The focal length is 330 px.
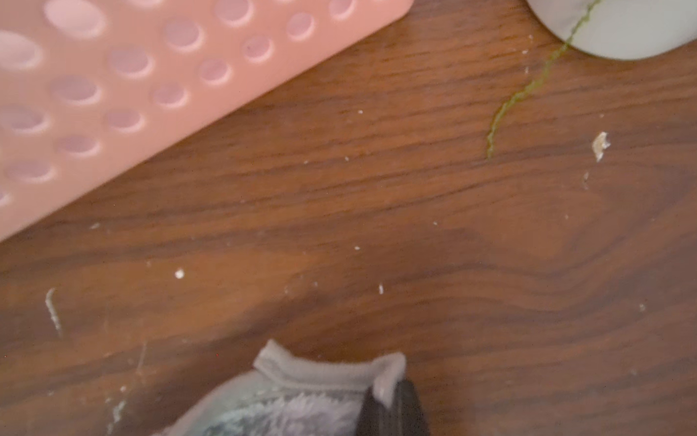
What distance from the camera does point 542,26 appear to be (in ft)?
0.416

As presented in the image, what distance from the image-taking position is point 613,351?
10.7 centimetres

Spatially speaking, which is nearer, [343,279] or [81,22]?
[81,22]

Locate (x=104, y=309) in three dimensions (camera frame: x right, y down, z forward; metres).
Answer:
(-0.088, 0.031, 0.128)

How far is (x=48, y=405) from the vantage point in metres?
0.125

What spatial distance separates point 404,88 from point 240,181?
7.2 cm

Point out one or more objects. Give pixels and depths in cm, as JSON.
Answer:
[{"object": "pink basket", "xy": [148, 44], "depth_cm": 8.6}]

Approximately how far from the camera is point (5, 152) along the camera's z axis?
3.66 inches

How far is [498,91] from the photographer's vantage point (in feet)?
0.410

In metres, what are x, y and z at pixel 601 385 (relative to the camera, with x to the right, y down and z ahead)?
(0.086, 0.053, 0.106)

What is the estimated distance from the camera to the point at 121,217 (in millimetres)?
133

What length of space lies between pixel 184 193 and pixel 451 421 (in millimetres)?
124

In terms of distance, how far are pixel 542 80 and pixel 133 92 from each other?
0.458 feet

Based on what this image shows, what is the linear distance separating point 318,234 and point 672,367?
129 millimetres

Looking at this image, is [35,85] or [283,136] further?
[283,136]

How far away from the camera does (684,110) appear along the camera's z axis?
11.6 cm

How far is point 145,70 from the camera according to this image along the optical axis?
9.2 centimetres
